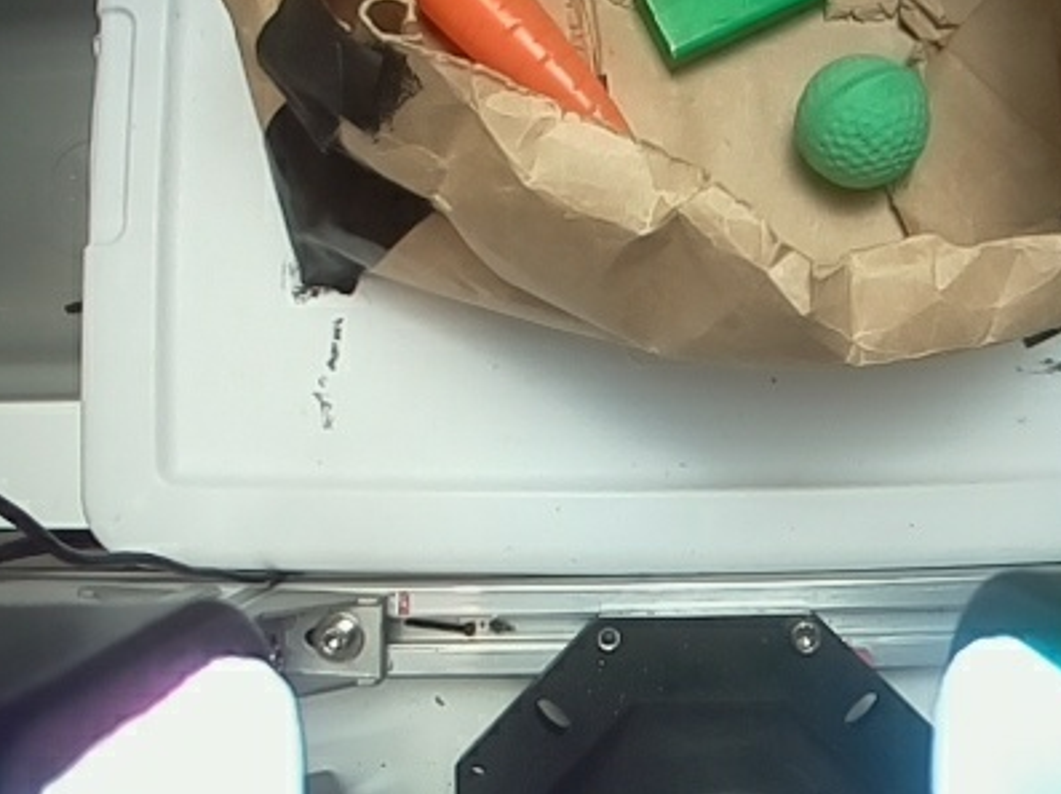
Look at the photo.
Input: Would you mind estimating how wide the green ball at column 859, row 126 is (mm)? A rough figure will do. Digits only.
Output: 39
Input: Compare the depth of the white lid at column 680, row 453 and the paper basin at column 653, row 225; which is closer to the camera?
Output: paper basin
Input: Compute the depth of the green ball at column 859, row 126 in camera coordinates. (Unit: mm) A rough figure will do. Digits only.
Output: 255
